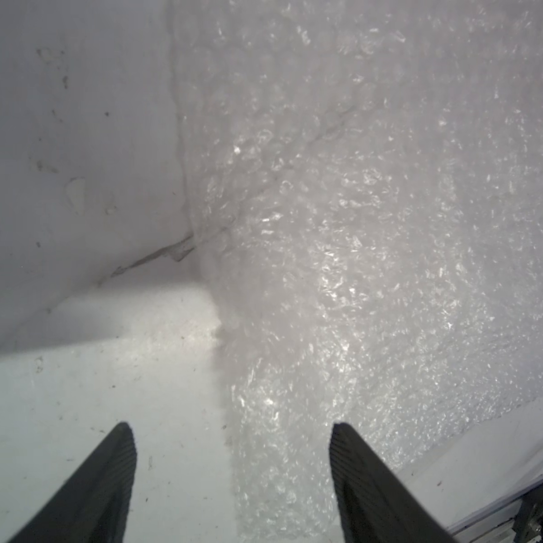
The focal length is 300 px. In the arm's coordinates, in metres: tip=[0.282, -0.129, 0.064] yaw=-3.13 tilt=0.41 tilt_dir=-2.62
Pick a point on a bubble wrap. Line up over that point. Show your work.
Bubble wrap: pixel (430, 153)
Where the gripper would land: (203, 360)
Gap right in the image ≈ 0.115 m
Gap up in the image ≈ 0.084 m
Image right, in the arm's axes = (cos(yaw), sin(yaw)) = (cos(-3.13), sin(-3.13)) = (-1.000, -0.012)
Image up, in the arm's axes = (-sin(yaw), cos(yaw)) = (0.012, -1.000)
Move = gap right × image right + gap up × image up = 0.115 × (-1.000, -0.012) + 0.084 × (0.012, -1.000) = (-0.114, -0.085) m
Target = tip + move = (0.282, -0.129) + (-0.114, -0.085) = (0.168, -0.214) m
Length of the move = √((-0.114)² + (-0.085)²) = 0.142 m
Lined up before the move (within 0.02 m)? 0.142 ≥ 0.02, so no
